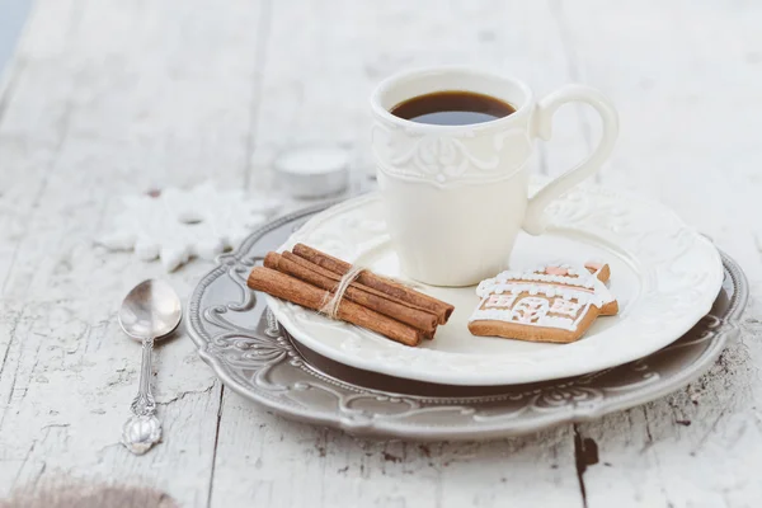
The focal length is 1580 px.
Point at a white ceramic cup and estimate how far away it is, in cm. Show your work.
Position in the image: (470, 172)
Endpoints: (394, 240), (582, 85)
Apparent size = √((582 − 394)² + (240 − 85)²) = 244 px
True size ≈ 11.7 cm
Distance = focal length × true size / apparent size = 1580 × 11.7 / 244 = 75.8 cm
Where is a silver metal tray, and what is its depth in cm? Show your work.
Position in the image: (422, 403)
Endpoints: (201, 349), (708, 368)
Apparent size = √((708 − 201)² + (368 − 349)²) = 507 px
True size ≈ 22.2 cm
Distance = focal length × true size / apparent size = 1580 × 22.2 / 507 = 69.2 cm
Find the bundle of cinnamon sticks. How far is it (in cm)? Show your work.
Position in the image: (357, 297)
Endpoints: (255, 267), (443, 323)
Apparent size = √((443 − 255)² + (323 − 267)²) = 196 px
True size ≈ 9.2 cm
Distance = focal length × true size / apparent size = 1580 × 9.2 / 196 = 74.2 cm
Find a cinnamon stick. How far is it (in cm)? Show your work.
Position in the image: (323, 296)
Endpoints: (250, 273), (421, 339)
Apparent size = √((421 − 250)² + (339 − 273)²) = 183 px
True size ≈ 8.6 cm
Distance = focal length × true size / apparent size = 1580 × 8.6 / 183 = 74.3 cm
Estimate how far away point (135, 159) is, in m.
1.021
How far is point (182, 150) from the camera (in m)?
1.034
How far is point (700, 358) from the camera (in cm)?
69.5
